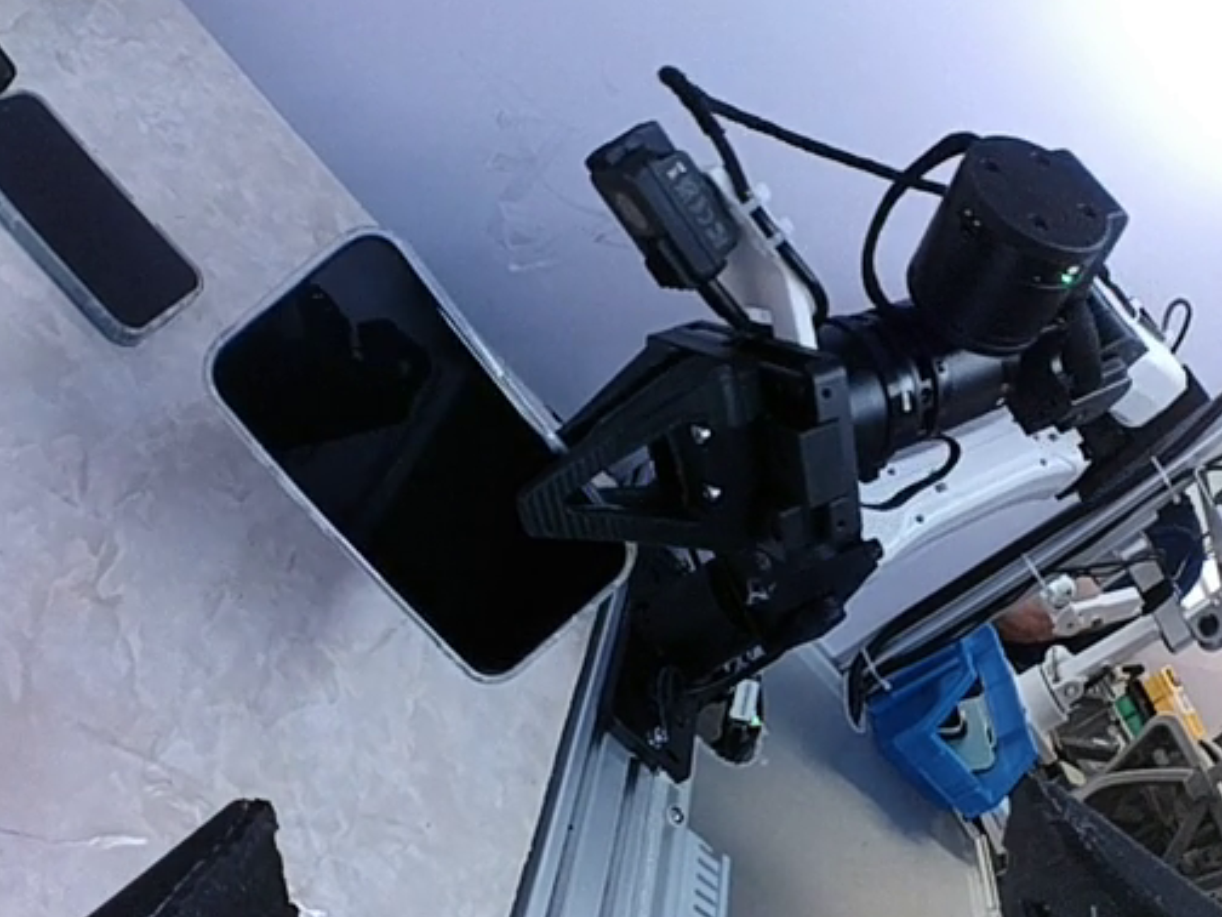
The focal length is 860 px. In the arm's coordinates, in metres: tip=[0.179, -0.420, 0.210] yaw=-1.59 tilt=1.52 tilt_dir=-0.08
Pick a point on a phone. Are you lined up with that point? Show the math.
Phone: pixel (364, 389)
Spot straight below the gripper: below the image
Offset right in the image ≈ -0.036 m
Offset up in the image ≈ 0.168 m
Image right, in the arm's axes = (cos(yaw), sin(yaw)) = (cos(-1.59), sin(-1.59)) = (-0.019, -1.000)
Image up, in the arm's axes = (-sin(yaw), cos(yaw)) = (1.000, -0.019)
Move = offset right × image right + offset up × image up = -0.036 × (-0.019, -1.000) + 0.168 × (1.000, -0.019) = (0.169, 0.033) m
New position = tip + move = (0.179, -0.420) + (0.169, 0.033) = (0.348, -0.387) m
Length of the move = √(0.169² + 0.033²) = 0.172 m
Lined up (within 0.02 m)? 0.172 ≥ 0.02, so no
